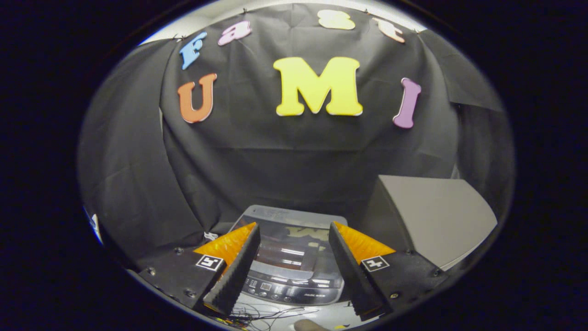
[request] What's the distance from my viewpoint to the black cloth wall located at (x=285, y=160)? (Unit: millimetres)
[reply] ~711 mm.
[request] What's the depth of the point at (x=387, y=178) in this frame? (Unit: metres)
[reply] ~0.333 m.
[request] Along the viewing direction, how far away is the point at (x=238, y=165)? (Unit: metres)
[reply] ~0.759 m.
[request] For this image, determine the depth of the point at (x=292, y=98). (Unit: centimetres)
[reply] ~55.6 cm.
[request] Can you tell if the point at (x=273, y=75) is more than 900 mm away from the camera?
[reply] No.
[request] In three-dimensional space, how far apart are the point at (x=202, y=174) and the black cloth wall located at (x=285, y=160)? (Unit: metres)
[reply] ~0.573 m.
